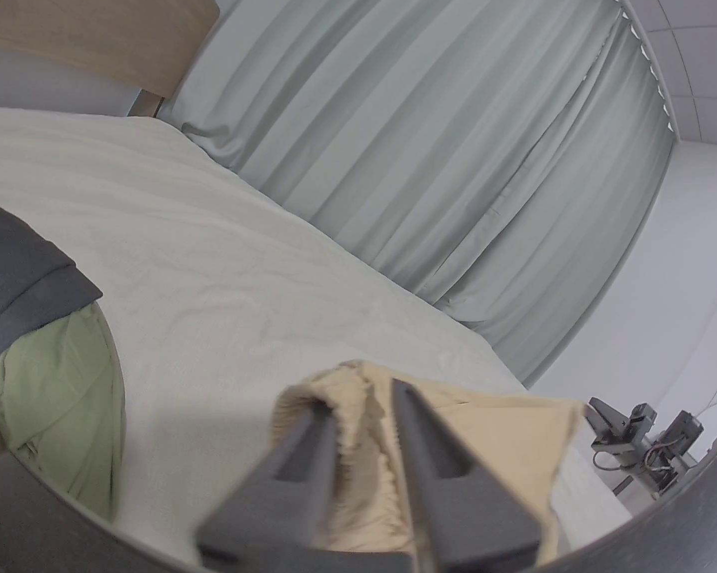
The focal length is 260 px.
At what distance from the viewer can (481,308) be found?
1.35 m

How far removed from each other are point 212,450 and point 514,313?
1643 millimetres

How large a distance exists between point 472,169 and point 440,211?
0.24 metres

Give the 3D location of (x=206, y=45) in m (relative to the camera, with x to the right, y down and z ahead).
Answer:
(-0.537, -0.800, 0.573)

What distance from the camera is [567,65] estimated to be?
805 mm

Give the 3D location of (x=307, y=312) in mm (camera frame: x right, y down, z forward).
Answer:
(-87, 46, 442)

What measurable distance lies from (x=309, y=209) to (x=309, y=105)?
1.334 ft

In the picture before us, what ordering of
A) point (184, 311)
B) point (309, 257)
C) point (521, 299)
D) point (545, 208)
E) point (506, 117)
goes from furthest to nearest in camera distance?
point (521, 299) → point (545, 208) → point (506, 117) → point (309, 257) → point (184, 311)

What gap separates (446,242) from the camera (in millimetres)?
1191

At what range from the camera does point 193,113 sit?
689 mm

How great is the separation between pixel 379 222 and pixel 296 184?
38.3 cm

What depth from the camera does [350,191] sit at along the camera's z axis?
100.3cm

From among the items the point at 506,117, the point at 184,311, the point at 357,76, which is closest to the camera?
the point at 184,311

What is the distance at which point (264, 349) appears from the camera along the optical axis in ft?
0.99

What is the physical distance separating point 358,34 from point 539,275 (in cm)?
152.9

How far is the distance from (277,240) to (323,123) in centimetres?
55.7

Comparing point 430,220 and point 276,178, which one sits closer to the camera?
point 276,178

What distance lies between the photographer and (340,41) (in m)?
0.68

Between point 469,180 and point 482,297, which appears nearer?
point 469,180

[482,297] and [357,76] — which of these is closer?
[357,76]

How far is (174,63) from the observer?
0.55 m

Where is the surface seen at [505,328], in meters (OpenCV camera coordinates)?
(0.903, 0.283, 1.482)

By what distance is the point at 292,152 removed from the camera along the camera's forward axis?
0.90 metres
